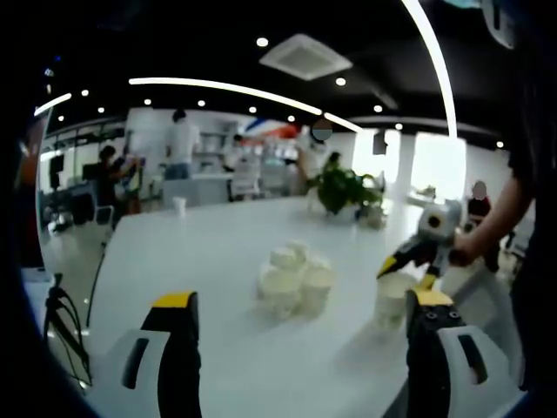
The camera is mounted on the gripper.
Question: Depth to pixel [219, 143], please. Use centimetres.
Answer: 473 cm

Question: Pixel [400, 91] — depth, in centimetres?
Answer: 276 cm

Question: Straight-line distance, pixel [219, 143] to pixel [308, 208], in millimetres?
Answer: 4740 mm

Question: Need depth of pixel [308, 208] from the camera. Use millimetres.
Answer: 1081 mm

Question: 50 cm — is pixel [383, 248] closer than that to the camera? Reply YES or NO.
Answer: NO

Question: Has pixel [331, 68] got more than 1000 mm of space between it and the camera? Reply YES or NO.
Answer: YES

